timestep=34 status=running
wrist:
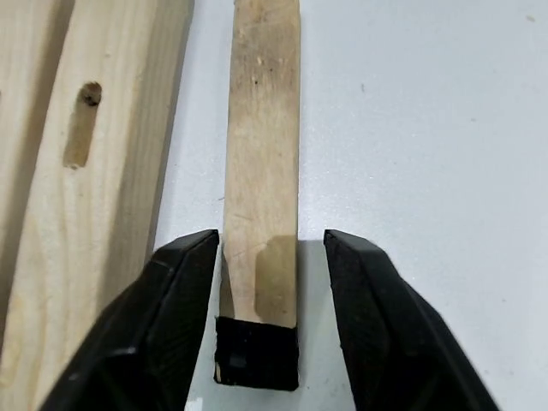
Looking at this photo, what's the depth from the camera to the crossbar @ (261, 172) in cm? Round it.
10 centimetres

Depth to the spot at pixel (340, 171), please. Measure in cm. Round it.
11 centimetres

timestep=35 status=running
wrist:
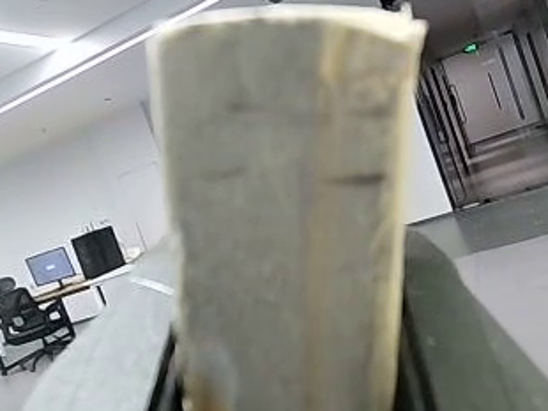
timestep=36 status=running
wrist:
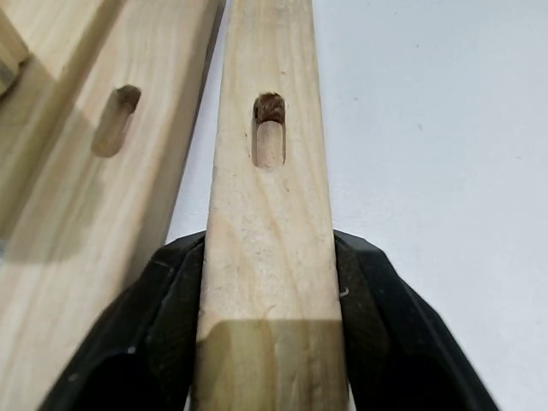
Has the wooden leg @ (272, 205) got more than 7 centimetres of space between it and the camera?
yes

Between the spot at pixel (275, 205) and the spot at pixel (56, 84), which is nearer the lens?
the spot at pixel (275, 205)

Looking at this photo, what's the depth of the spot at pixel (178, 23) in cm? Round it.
12 centimetres

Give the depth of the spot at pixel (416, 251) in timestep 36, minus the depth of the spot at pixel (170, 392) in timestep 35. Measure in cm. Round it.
3 centimetres

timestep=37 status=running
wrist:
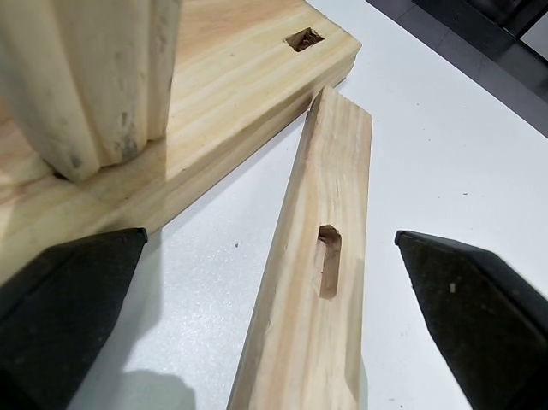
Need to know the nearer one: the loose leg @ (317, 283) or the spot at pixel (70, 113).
the spot at pixel (70, 113)

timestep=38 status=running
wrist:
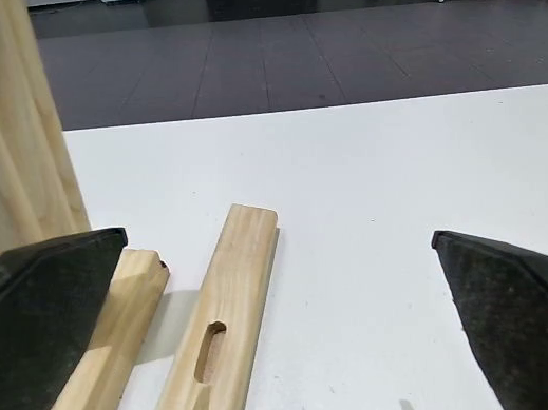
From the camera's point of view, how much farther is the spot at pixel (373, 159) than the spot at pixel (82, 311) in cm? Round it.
23 centimetres

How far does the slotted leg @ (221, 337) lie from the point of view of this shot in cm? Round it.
17 centimetres

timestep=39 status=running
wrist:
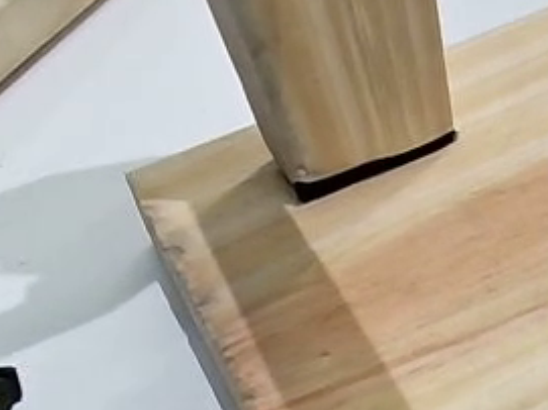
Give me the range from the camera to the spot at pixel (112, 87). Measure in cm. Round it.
23 centimetres

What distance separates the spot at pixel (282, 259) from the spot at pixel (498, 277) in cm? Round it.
5 centimetres

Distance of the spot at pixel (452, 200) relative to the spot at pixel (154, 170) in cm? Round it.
7 centimetres

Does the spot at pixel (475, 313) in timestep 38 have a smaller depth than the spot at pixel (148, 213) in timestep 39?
yes

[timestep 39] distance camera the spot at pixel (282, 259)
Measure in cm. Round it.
13 centimetres

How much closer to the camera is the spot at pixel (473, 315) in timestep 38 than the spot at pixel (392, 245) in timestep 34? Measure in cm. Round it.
3 centimetres

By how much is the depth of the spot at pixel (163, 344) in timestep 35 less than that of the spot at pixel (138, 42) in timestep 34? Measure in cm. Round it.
3 centimetres

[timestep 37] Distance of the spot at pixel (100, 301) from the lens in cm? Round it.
7 centimetres

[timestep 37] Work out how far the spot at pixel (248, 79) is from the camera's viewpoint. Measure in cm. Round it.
14 centimetres

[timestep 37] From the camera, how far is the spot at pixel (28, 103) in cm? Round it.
6 centimetres

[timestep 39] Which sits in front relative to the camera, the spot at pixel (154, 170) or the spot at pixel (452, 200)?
the spot at pixel (452, 200)

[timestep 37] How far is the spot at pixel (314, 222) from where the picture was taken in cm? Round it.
11 centimetres

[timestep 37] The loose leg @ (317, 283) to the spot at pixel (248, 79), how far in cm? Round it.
11 centimetres

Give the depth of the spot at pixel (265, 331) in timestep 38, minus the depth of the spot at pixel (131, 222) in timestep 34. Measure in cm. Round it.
9 centimetres

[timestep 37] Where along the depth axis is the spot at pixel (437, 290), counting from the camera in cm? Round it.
8 centimetres

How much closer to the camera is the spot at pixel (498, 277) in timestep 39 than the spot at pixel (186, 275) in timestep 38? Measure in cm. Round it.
10 centimetres

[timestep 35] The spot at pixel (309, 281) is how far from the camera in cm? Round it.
6 centimetres

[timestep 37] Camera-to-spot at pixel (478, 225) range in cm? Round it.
19 centimetres

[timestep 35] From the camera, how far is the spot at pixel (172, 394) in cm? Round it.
6 centimetres

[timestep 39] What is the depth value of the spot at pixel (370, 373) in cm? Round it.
11 centimetres

